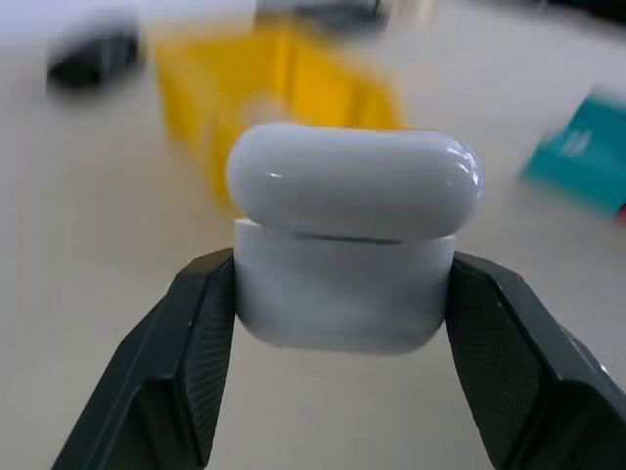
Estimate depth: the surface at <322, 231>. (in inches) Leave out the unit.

3.1

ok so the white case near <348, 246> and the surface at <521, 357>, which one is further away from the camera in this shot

white case near <348, 246>

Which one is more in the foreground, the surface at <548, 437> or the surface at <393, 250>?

surface at <548, 437>

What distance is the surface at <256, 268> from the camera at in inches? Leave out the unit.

3.4

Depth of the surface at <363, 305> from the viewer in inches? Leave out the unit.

3.3

